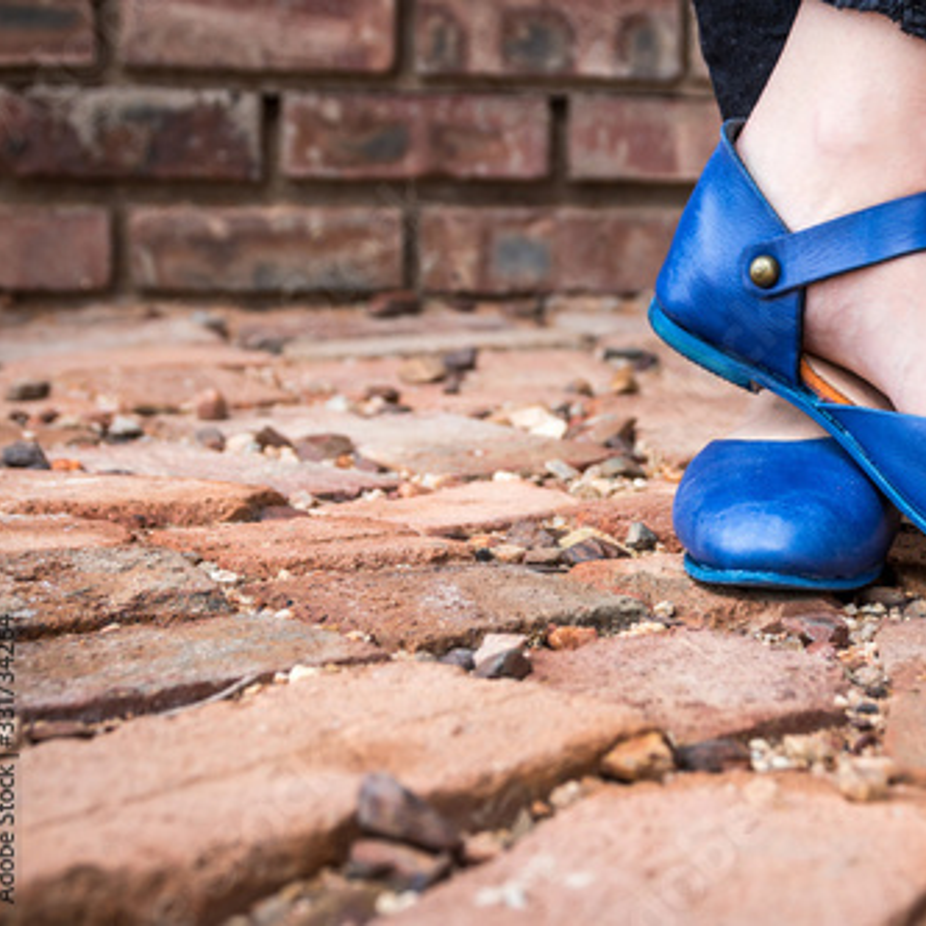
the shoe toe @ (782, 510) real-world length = 9 centimeters.
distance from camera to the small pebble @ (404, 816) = 65 centimeters.
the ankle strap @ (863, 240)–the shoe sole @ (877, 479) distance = 10 centimeters.
